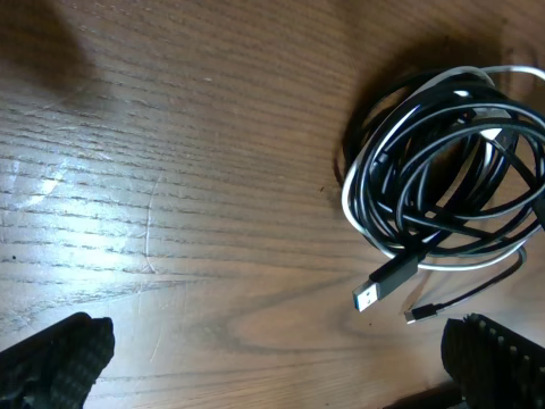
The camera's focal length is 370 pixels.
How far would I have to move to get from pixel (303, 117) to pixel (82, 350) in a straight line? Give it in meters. 0.122 meters
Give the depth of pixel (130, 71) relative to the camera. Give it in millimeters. 126 millimeters
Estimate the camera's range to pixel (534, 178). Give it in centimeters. 20.0 centimeters
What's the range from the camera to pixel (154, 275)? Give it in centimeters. 17.6 centimeters
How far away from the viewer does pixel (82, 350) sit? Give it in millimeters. 89 millimeters
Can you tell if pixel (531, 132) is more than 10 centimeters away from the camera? yes
